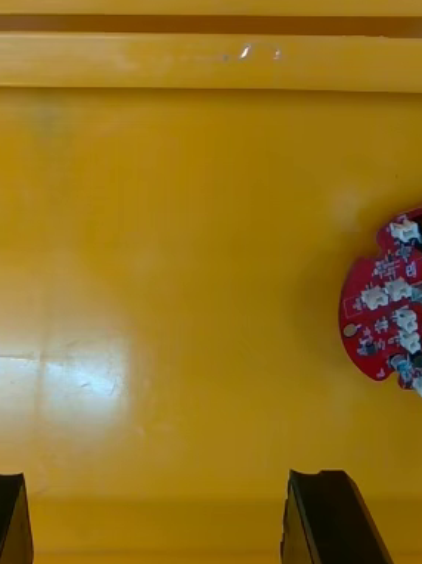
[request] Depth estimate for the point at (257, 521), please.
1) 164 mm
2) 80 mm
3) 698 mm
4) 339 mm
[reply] 4
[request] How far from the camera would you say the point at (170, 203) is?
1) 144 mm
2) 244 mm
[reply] 2
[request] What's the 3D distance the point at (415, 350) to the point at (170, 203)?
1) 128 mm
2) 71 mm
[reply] 1
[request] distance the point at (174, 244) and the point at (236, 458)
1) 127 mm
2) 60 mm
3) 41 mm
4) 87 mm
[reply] 1
